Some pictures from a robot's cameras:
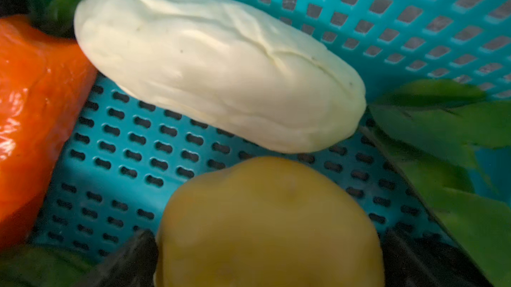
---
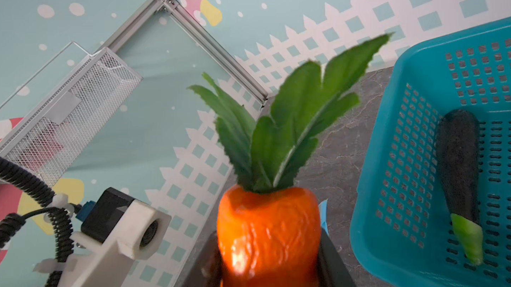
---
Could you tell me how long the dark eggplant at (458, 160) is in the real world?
Looks like 0.142 m.
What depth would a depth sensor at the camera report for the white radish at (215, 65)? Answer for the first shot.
Somewhere near 0.086 m.
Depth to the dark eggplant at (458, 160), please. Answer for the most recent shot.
0.262 m, roughly.
